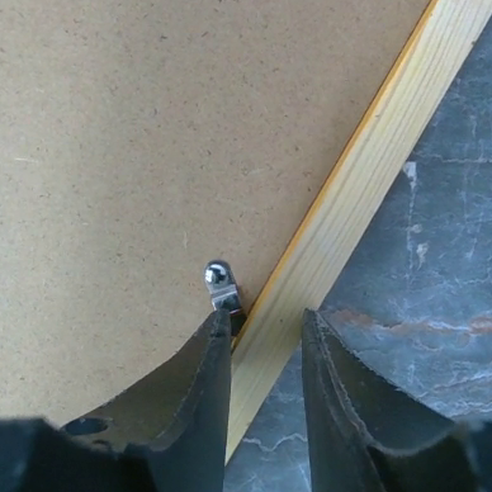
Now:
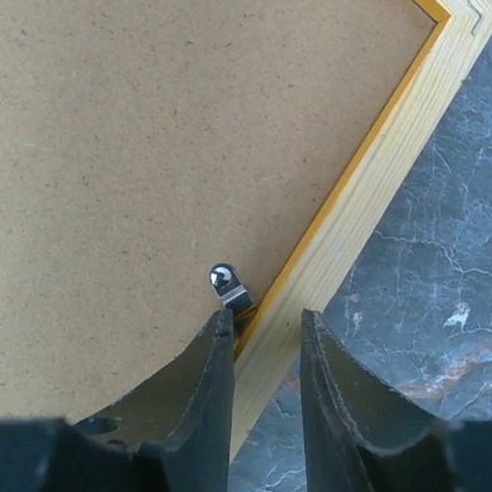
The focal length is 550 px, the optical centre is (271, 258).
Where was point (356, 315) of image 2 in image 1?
[420, 246]
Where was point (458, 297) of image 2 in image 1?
out of view
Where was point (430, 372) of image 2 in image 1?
out of view
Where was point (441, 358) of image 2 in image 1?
out of view
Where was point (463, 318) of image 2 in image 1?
out of view
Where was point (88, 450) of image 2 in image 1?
on the gripper
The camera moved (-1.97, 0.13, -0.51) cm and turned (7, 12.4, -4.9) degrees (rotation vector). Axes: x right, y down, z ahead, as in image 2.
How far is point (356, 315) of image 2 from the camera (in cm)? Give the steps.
In image 1: (420, 246)
Lens distortion: small
Without the rotation = (420, 246) rotated by (-7, -12.4, 4.9) degrees = (296, 320)
Disparity in x = 296 - 356 = -60 px
Pixels from centre = 296 - 271 = 25 px
Depth = (focal length × move right - pixels from centre × move ahead) / disparity = (550 × (-1.97) - 25 × (-0.51)) / (-60) = (-1083.5 - (-12.75)) / (-60) = -1070.75 / (-60) = 17.8 cm
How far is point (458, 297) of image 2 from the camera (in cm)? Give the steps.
In image 1: out of view, so can't triangulate
Depth by eye ≈ 18.8 cm
